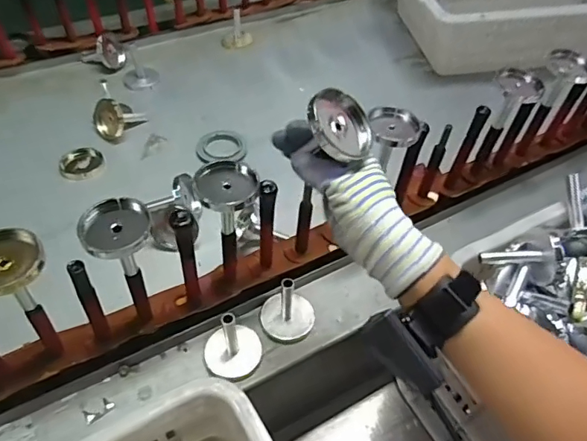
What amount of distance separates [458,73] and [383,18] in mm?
271

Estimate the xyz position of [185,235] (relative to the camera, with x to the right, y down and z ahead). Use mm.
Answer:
(-109, 15, 488)

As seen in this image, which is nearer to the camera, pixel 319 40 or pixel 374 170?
pixel 374 170

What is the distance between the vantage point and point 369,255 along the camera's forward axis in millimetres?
403

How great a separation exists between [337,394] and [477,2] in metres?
0.910

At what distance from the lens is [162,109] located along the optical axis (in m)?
0.848

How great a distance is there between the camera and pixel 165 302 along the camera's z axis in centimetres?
57.1

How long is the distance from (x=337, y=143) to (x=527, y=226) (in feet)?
0.981

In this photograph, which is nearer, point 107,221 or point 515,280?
point 107,221

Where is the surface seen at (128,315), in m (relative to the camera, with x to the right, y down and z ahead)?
(-0.184, 0.106, 0.540)

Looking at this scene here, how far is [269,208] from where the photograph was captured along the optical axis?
1.749 ft

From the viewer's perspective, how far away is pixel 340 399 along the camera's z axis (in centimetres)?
71.6

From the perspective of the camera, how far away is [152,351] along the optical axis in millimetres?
554

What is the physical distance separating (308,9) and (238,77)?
301 millimetres

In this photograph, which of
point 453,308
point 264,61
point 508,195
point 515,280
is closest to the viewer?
point 453,308

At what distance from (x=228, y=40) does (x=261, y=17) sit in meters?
0.112

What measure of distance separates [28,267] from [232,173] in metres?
0.199

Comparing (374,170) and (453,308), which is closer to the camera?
(453,308)

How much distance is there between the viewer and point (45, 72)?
2.967ft

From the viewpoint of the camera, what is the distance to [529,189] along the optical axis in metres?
0.773

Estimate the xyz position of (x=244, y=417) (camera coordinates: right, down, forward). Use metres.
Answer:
(-0.041, 0.165, 0.404)

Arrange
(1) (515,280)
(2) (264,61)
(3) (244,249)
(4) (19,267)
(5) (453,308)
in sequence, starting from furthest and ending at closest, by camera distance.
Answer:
(2) (264,61) > (3) (244,249) > (1) (515,280) > (4) (19,267) > (5) (453,308)

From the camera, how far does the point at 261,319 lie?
0.579 meters
